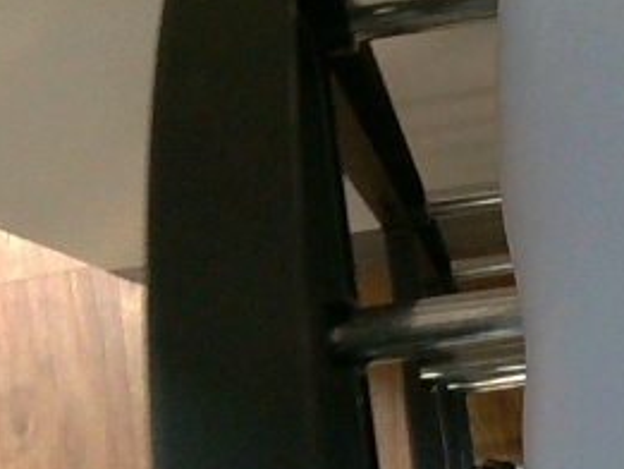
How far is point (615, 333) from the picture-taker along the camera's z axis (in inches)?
3.00

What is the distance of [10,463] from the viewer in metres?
0.680

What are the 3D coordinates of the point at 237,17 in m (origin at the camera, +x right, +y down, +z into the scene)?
(-0.008, -0.025, 0.113)

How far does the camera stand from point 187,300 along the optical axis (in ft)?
0.314

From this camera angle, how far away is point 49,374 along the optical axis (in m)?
0.687

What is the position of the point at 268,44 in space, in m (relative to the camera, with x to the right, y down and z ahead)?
(-0.004, -0.021, 0.109)

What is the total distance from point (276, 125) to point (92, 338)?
608 mm

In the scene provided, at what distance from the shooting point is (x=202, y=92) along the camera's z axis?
10.8cm

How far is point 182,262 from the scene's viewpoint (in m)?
0.098

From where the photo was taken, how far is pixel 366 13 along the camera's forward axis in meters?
0.141

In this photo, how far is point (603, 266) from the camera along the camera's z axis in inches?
3.14

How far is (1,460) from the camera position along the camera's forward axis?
68.1 cm

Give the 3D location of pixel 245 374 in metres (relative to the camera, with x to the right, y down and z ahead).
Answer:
(-0.006, 0.013, 0.091)
